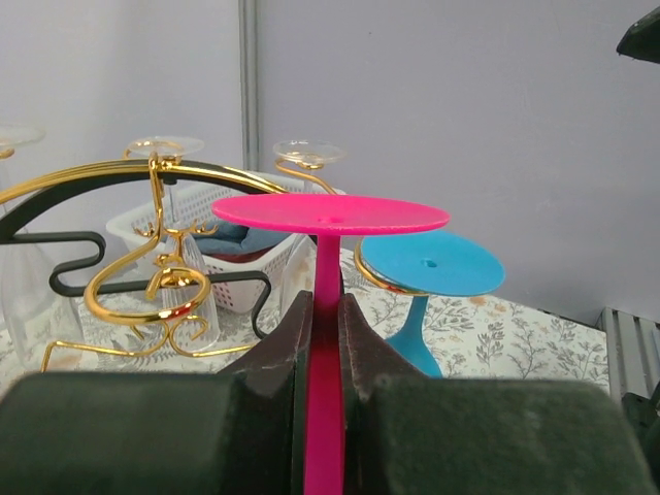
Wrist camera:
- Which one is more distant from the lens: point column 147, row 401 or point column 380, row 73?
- Point column 380, row 73.
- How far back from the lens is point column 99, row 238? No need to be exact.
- 25 cm.
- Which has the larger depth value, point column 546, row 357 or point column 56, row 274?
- Point column 546, row 357.
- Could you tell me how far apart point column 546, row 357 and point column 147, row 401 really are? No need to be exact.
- 61 cm.
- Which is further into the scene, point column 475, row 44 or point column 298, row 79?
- Point column 298, row 79.
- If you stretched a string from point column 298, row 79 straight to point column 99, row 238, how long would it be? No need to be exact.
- 62 cm.
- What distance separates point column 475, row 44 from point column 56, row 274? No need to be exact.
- 63 cm.
